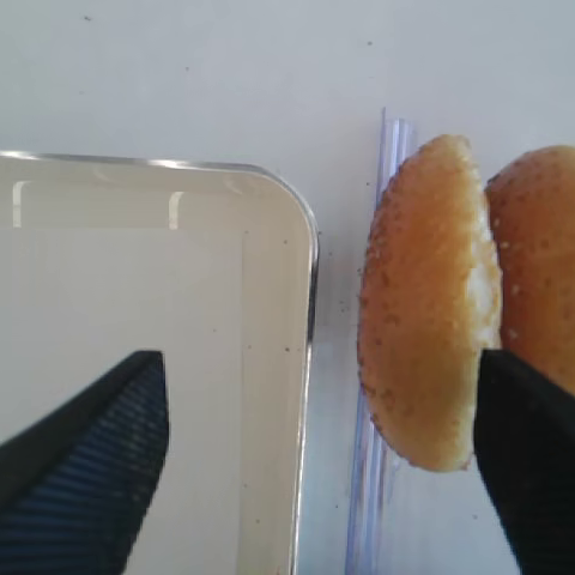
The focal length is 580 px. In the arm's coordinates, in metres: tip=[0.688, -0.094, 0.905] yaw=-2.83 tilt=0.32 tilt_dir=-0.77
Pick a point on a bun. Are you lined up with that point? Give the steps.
Bun: pixel (431, 294)
Spot straight below the gripper: (361, 304)
Gap right in the image ≈ 0.023 m
Gap up in the image ≈ 0.019 m
Image right, in the arm's axes = (cos(yaw), sin(yaw)) = (cos(-2.83), sin(-2.83)) = (-0.952, -0.307)
Image up, in the arm's axes = (-sin(yaw), cos(yaw)) = (0.307, -0.952)
Move = gap right × image right + gap up × image up = 0.023 × (-0.952, -0.307) + 0.019 × (0.307, -0.952) = (-0.016, -0.025) m
Target = tip + move = (0.688, -0.094) + (-0.016, -0.025) = (0.672, -0.119) m
Length of the move = √((-0.016)² + (-0.025)²) = 0.030 m
Lined up (within 0.02 m)? 0.030 ≥ 0.02, so no
